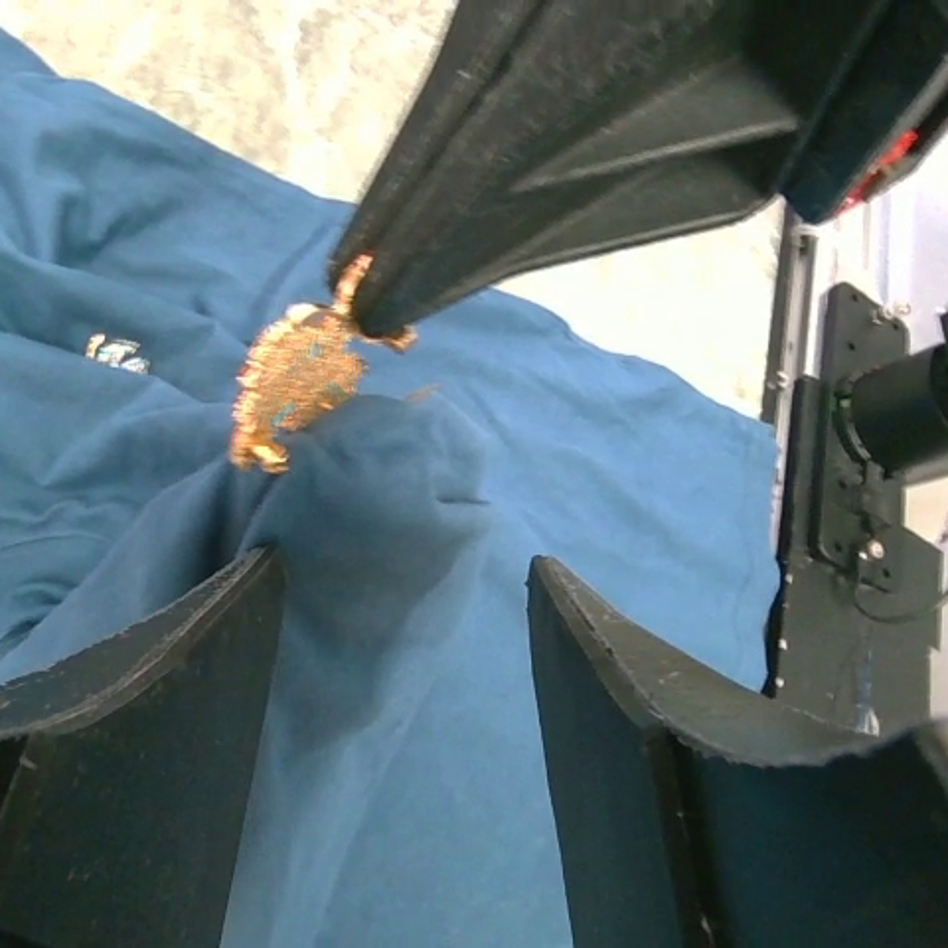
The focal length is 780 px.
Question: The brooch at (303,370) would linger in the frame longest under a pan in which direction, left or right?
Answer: Left.

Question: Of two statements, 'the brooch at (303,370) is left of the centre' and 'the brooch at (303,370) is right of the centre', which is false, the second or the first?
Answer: The second.

